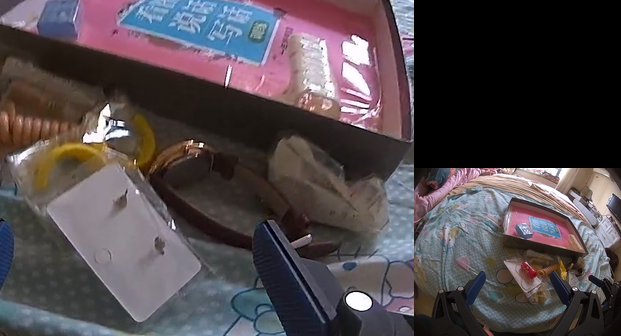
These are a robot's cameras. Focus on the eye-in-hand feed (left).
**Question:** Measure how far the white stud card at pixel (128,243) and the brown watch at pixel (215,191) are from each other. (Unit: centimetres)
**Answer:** The distance is about 6.0 centimetres.

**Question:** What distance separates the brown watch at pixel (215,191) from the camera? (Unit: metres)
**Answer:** It's roughly 0.195 metres from the lens.

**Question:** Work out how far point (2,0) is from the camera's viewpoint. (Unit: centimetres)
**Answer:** About 23.8 centimetres from the camera.

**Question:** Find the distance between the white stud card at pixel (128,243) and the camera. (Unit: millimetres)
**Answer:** The depth is 153 millimetres.

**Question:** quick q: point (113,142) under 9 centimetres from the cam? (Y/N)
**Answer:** N

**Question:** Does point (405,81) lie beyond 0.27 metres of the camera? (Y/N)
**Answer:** N

